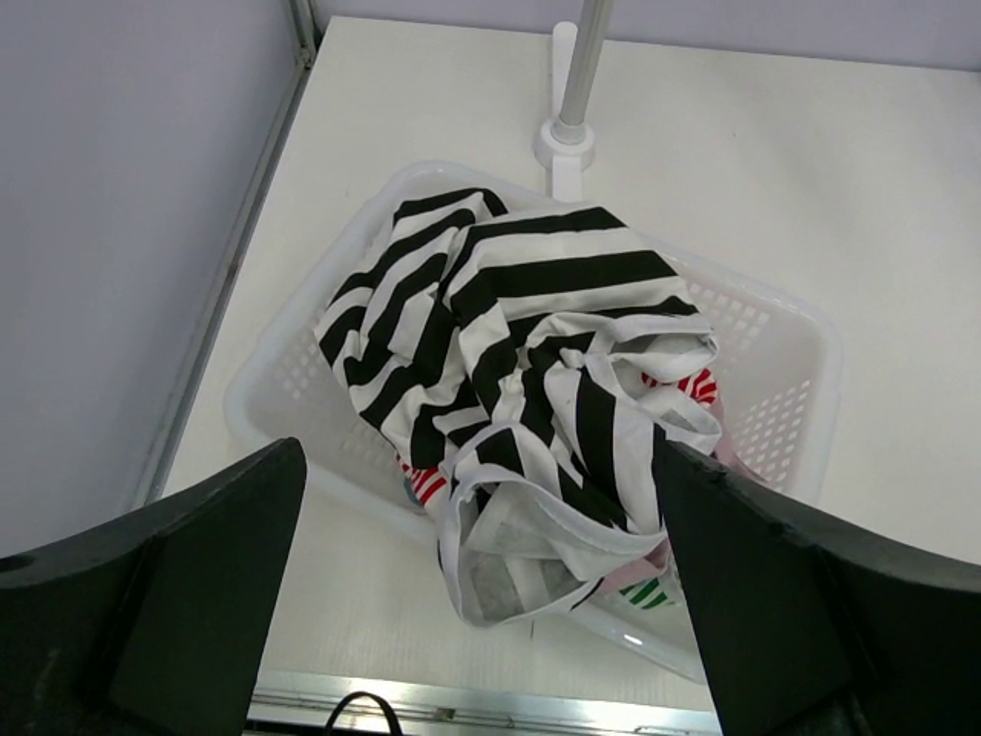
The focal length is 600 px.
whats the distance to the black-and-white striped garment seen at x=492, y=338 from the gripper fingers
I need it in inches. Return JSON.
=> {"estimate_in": 7.2}
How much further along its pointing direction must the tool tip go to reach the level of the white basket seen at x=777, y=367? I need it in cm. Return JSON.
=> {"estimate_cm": 19.6}
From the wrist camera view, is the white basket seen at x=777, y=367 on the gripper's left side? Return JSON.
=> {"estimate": false}
